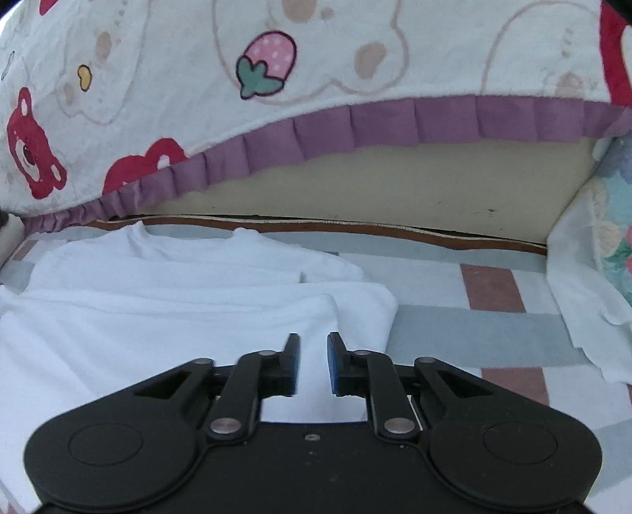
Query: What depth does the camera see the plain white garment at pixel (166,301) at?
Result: 0.269 meters or so.
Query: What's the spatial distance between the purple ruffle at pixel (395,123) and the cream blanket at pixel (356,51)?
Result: Looks like 0.079 meters.
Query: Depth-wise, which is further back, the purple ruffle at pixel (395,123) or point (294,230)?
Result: Point (294,230) is farther.
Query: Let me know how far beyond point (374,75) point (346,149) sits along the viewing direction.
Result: 0.052 meters, approximately.
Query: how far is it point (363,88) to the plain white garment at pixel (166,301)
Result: Best guess: 0.281 meters.
